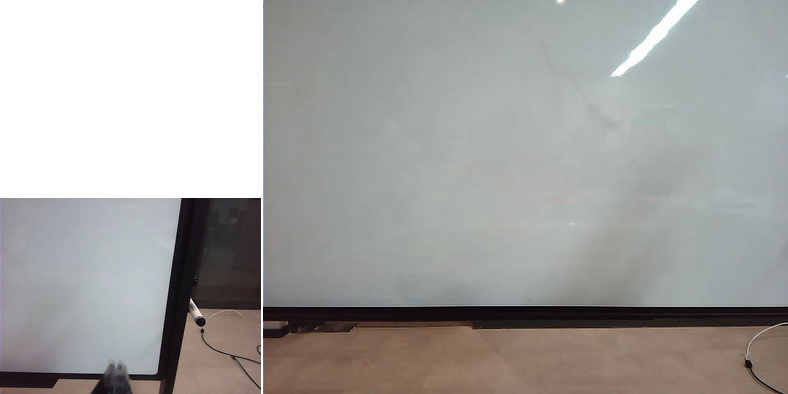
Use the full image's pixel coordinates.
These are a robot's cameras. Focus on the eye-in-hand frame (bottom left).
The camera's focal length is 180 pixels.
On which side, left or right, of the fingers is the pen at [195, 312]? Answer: right
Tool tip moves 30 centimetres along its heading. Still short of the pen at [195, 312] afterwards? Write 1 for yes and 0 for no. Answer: 0
